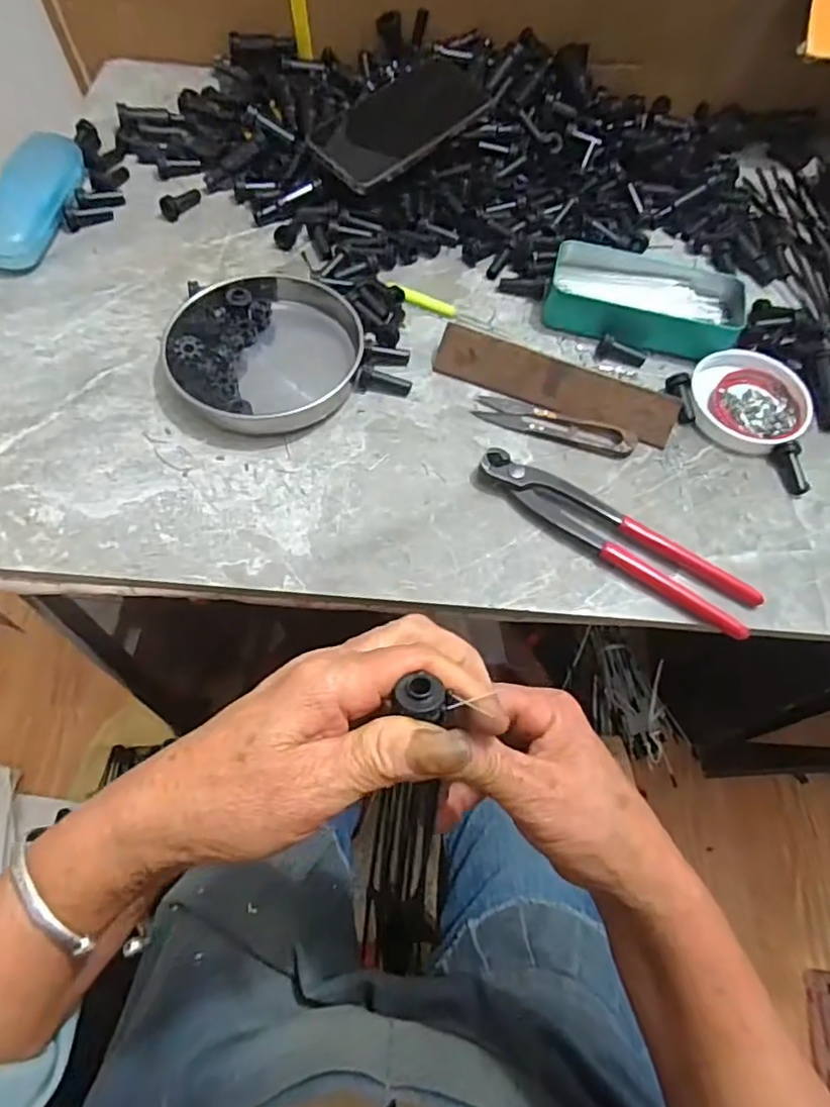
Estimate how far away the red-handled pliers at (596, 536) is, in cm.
41.0
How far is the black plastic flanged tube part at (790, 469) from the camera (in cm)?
45.0
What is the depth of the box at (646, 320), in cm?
50.7
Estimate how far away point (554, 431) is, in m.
0.45
